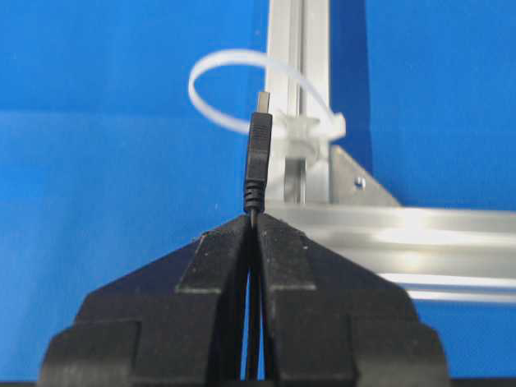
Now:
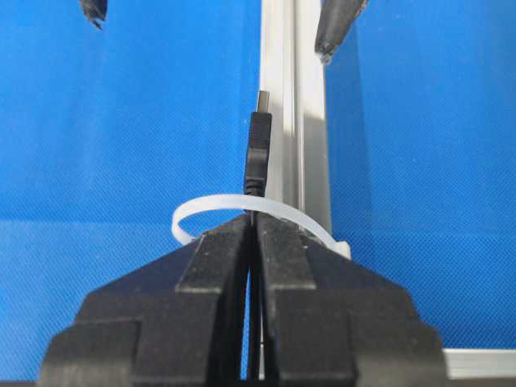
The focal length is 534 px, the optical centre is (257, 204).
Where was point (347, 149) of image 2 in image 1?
[350, 58]
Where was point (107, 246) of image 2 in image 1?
[131, 136]
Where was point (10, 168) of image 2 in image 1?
[45, 71]
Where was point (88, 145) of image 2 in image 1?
[115, 53]
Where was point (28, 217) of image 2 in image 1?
[61, 111]
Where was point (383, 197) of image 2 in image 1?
[381, 99]
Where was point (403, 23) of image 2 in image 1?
out of view
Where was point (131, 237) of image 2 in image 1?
[152, 129]
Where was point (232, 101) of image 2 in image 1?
[246, 17]
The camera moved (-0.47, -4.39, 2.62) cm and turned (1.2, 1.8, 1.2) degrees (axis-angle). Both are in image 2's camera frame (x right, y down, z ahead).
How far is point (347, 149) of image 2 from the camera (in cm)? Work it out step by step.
Same point in image 1: (350, 58)
Lens distortion: small
Without the rotation = (350, 58) rotated by (-1.2, -1.8, -1.2) degrees = (329, 69)
Parallax in y = 69 - 149 = -80 px
Pixels from centre = 69 - 204 = -135 px
Depth = (focal length × move down - pixels from centre × move ahead) / parallax = (534 × (-4.39) - (-135) × 2.62) / (-80) = (-2344.26 - (-353.7)) / (-80) = -1990.56 / (-80) = 24.9 cm
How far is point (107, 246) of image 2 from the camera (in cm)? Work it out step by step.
Same point in image 1: (131, 136)
Lens distortion: small
Without the rotation = (131, 136) rotated by (-1.2, -1.8, -1.2) degrees = (112, 150)
Parallax in y = 150 - 246 = -96 px
Pixels from centre = 150 - 204 = -54 px
Depth = (focal length × move down - pixels from centre × move ahead) / parallax = (534 × (-4.39) - (-54) × 2.62) / (-96) = (-2344.26 - (-141.48)) / (-96) = -2202.78 / (-96) = 22.9 cm
